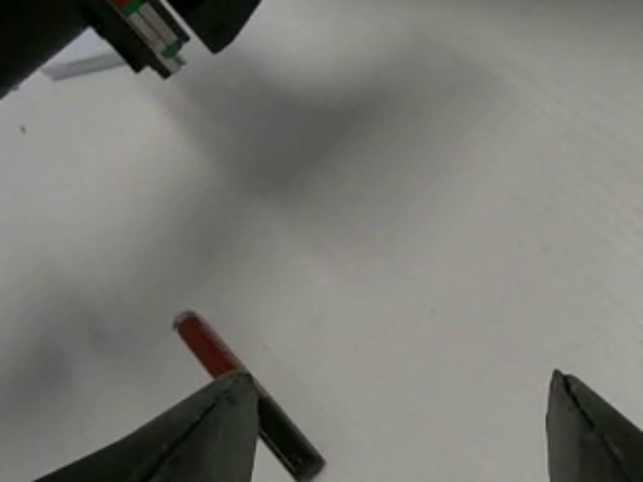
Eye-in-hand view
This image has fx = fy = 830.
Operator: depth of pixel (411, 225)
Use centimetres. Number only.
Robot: 34.6
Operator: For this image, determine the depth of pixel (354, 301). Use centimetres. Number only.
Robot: 34.9
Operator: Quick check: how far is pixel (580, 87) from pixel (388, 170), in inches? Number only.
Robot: 3.5
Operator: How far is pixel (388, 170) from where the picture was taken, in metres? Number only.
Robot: 0.362
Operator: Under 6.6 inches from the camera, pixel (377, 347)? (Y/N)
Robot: N
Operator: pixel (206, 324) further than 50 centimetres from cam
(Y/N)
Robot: N
